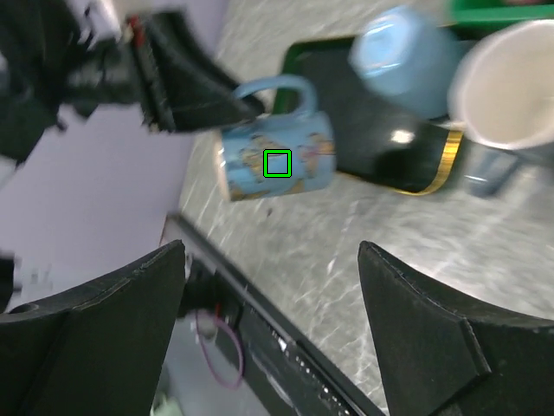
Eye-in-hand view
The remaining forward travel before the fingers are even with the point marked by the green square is 159 mm.
